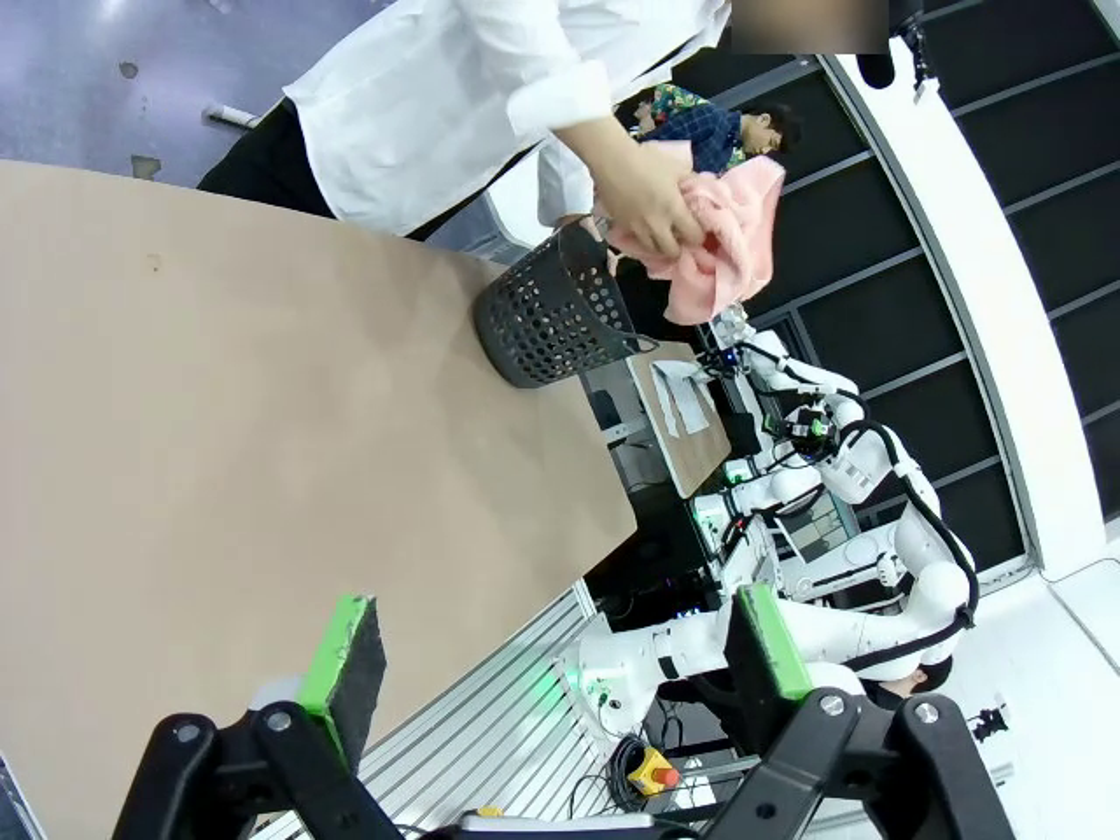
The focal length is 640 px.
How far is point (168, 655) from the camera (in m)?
0.39
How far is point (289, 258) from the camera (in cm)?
67.2
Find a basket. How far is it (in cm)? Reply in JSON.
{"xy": [553, 324], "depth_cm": 94.3}
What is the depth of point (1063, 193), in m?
3.17
